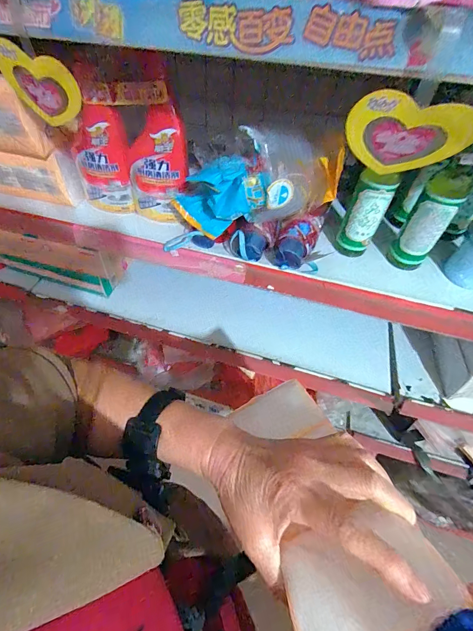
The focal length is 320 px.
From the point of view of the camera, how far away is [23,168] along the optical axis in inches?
18.19

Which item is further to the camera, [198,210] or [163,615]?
[198,210]

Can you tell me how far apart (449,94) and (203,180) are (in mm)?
243

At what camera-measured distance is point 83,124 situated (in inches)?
15.91

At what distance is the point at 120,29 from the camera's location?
244 mm

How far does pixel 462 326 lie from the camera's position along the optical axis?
447 mm

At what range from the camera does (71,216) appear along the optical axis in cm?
54.2

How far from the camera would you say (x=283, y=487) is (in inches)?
10.11

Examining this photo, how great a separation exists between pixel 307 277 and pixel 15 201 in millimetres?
533

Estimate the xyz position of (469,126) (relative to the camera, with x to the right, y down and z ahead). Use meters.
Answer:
(0.171, -0.142, 0.232)

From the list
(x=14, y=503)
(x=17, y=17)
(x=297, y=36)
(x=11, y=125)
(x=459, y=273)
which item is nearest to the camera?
(x=14, y=503)

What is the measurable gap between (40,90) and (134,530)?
0.39 metres

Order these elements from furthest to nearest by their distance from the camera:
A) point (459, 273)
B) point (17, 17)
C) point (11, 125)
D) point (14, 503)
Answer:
point (459, 273) > point (11, 125) > point (17, 17) > point (14, 503)

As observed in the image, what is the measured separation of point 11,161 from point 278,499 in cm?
57.6

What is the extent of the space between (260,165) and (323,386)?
47.8 centimetres

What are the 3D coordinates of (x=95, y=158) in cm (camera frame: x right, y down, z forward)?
(-21.2, -23.7, 43.6)

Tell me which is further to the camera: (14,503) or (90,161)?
(90,161)

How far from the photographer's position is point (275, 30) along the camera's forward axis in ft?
0.73

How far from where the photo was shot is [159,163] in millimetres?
428

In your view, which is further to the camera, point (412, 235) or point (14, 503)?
point (412, 235)

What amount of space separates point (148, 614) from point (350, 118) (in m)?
0.37

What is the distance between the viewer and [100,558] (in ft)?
0.61

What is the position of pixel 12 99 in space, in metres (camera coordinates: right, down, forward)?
(-0.283, -0.273, 0.350)
